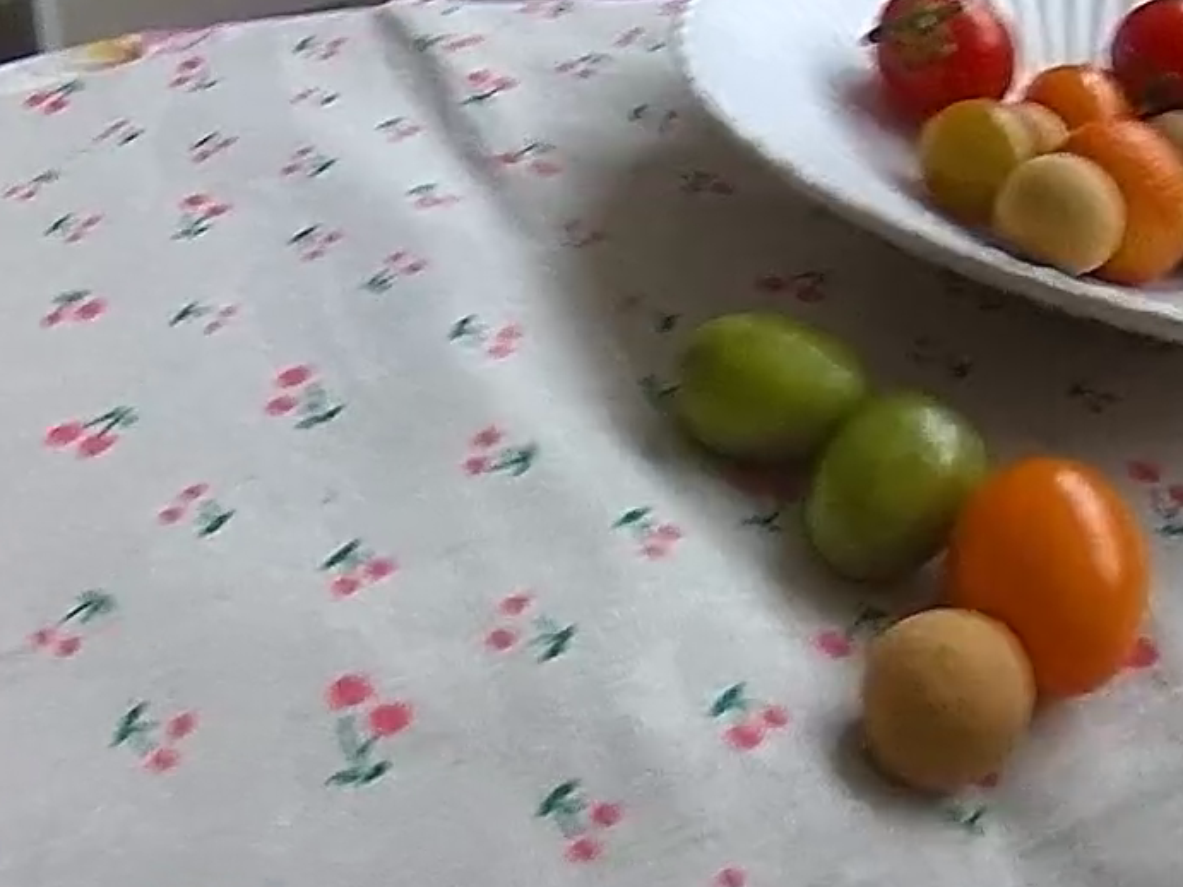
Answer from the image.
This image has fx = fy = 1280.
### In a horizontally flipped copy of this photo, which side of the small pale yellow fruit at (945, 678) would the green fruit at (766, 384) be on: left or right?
right

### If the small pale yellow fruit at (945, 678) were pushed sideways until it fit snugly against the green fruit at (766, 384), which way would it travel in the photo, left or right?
left

